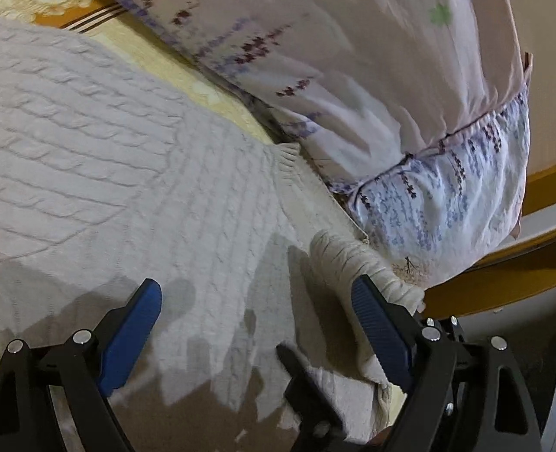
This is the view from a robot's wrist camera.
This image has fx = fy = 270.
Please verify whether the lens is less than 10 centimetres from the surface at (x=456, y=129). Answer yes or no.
no

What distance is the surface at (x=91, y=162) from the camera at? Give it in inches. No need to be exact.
4 inches

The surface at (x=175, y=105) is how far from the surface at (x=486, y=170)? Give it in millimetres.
422 millimetres

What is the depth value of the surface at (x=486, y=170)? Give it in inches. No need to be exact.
12 inches

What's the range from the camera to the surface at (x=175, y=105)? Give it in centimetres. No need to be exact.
16 centimetres

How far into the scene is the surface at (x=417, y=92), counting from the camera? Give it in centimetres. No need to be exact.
21 centimetres

